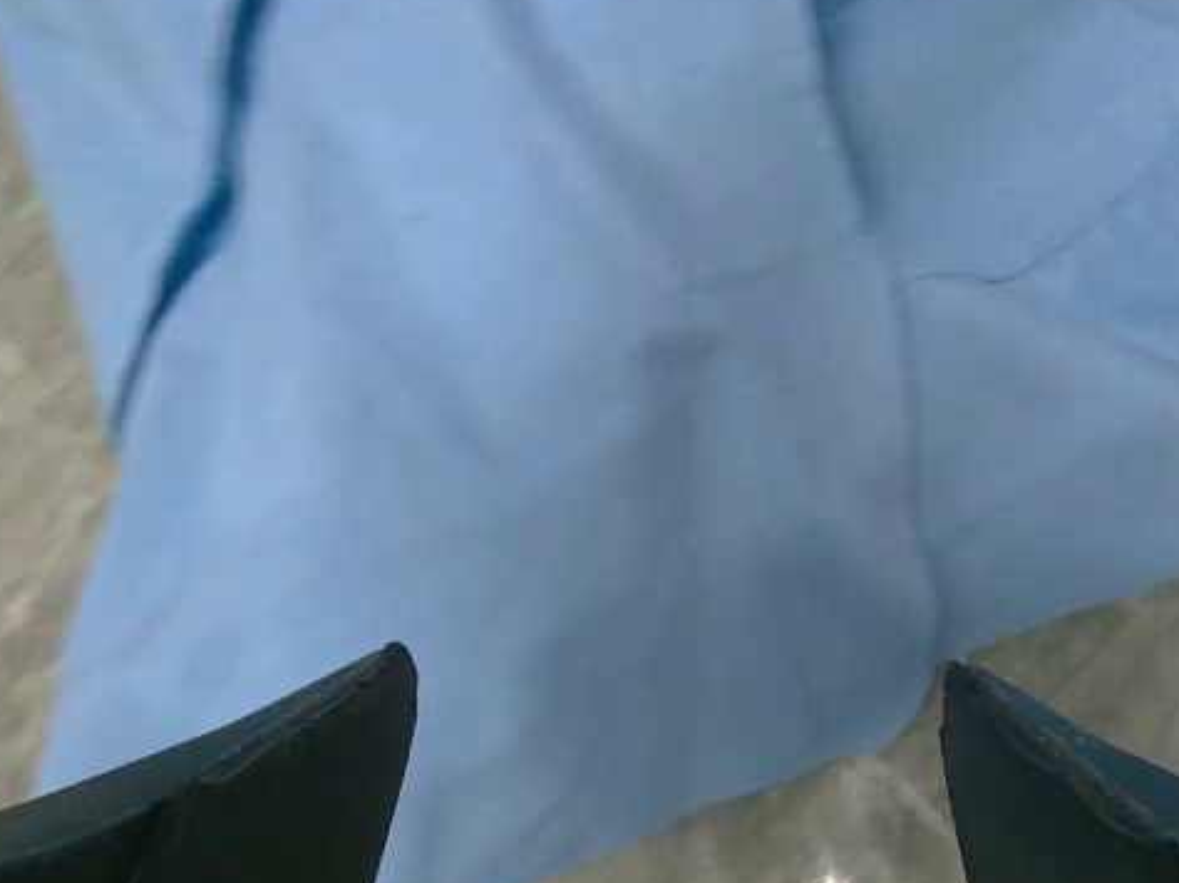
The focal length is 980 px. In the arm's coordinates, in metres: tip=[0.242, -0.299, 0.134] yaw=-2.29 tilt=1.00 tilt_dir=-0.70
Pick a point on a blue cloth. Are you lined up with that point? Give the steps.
Blue cloth: pixel (693, 348)
Where the gripper would land if it went straight down: (700, 680)
Gap right in the picture ≈ -0.002 m
Gap up in the picture ≈ 0.072 m
Picture right, in the arm's axes = (cos(yaw), sin(yaw)) = (cos(-2.29), sin(-2.29)) = (-0.659, -0.752)
Picture up, in the arm's axes = (-sin(yaw), cos(yaw)) = (0.752, -0.659)
Move = gap right × picture right + gap up × picture up = -0.002 × (-0.659, -0.752) + 0.072 × (0.752, -0.659) = (0.055, -0.046) m
Target = tip + move = (0.242, -0.299) + (0.055, -0.046) = (0.297, -0.345) m
Distance to move = √(0.055² + (-0.046)²) = 0.072 m
Lined up (within 0.02 m)? 0.072 ≥ 0.02, so no
